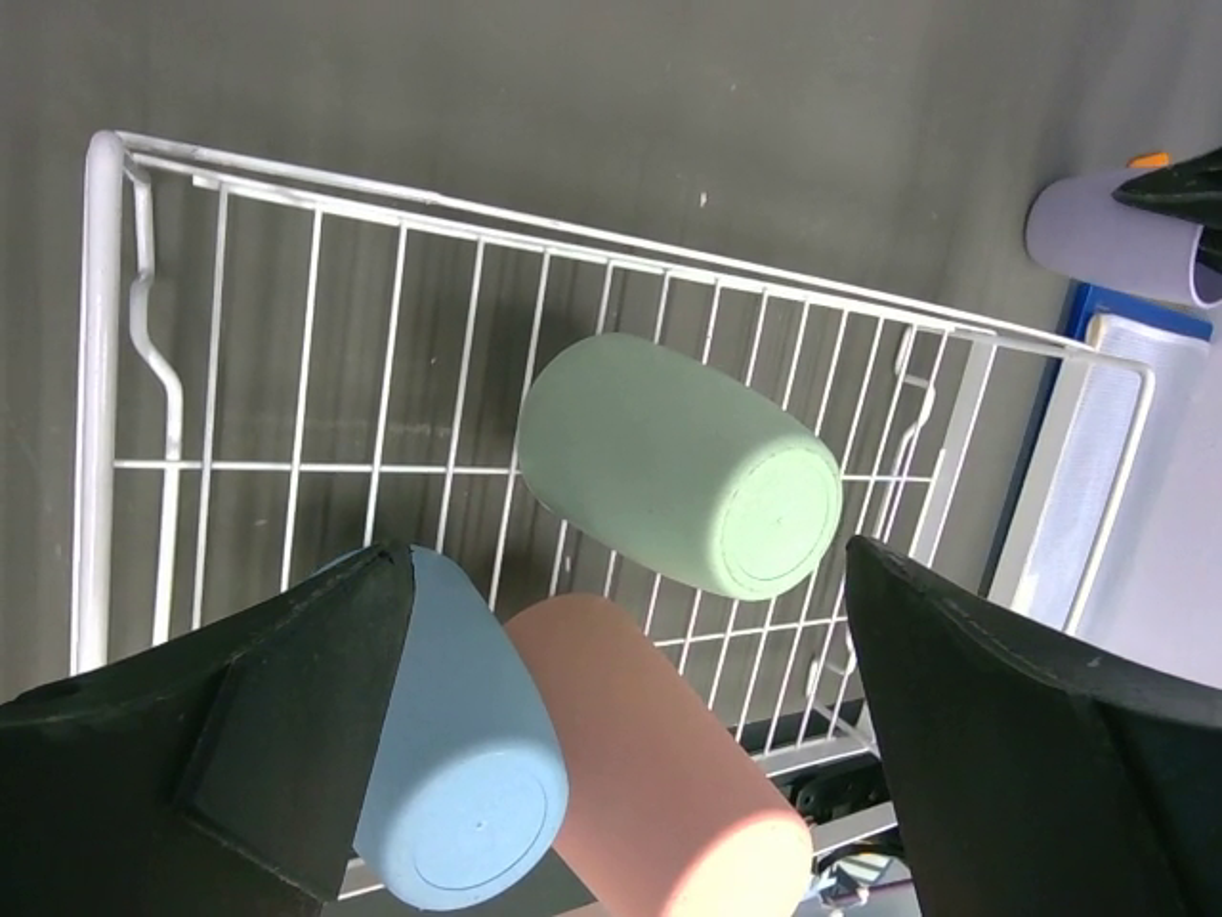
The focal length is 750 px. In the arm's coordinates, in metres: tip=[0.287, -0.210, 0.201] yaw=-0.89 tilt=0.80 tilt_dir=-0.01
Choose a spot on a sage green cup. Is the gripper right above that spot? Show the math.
Sage green cup: pixel (673, 463)
Where the gripper would land: (384, 405)
Error right in the picture ~ 0.049 m
Error up in the picture ~ -0.001 m
Picture right, in the arm's axes = (cos(yaw), sin(yaw)) = (cos(-0.89), sin(-0.89)) = (0.629, -0.777)
Picture up, in the arm's axes = (-sin(yaw), cos(yaw)) = (0.777, 0.629)
Move = error right * picture right + error up * picture up = 0.049 * (0.629, -0.777) + (-0.001) * (0.777, 0.629) = (0.030, -0.039) m
New position = tip + move = (0.287, -0.210) + (0.030, -0.039) = (0.317, -0.249) m
Distance to move = sqrt(0.030**2 + (-0.039)**2) = 0.049 m
Lined up (within 0.02 m)? 0.049 >= 0.02, so no
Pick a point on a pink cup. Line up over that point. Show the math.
Pink cup: pixel (676, 830)
Where the gripper would land: (384, 405)
Error right in the picture ~ 0.031 m
Error up in the picture ~ -0.101 m
Picture right, in the arm's axes = (cos(yaw), sin(yaw)) = (cos(-0.89), sin(-0.89)) = (0.629, -0.777)
Picture up, in the arm's axes = (-sin(yaw), cos(yaw)) = (0.777, 0.629)
Move = error right * picture right + error up * picture up = 0.031 * (0.629, -0.777) + (-0.101) * (0.777, 0.629) = (-0.059, -0.088) m
New position = tip + move = (0.287, -0.210) + (-0.059, -0.088) = (0.228, -0.298) m
Distance to move = sqrt((-0.059)**2 + (-0.088)**2) = 0.106 m
Lined up before the move (within 0.02 m)? 0.106 >= 0.02, so no
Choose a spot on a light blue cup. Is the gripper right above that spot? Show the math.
Light blue cup: pixel (468, 784)
Where the gripper would land: (384, 405)
Error right in the picture ~ -0.024 m (measured in the arm's xy plane; from this camera angle, the point appears right of the landing spot)
Error up in the picture ~ -0.069 m
Picture right, in the arm's axes = (cos(yaw), sin(yaw)) = (cos(-0.89), sin(-0.89)) = (0.629, -0.777)
Picture up, in the arm's axes = (-sin(yaw), cos(yaw)) = (0.777, 0.629)
Move = error right * picture right + error up * picture up = -0.024 * (0.629, -0.777) + (-0.069) * (0.777, 0.629) = (-0.069, -0.025) m
New position = tip + move = (0.287, -0.210) + (-0.069, -0.025) = (0.218, -0.235) m
Distance to move = sqrt((-0.069)**2 + (-0.025)**2) = 0.073 m
Lined up (within 0.02 m)? 0.073 >= 0.02, so no
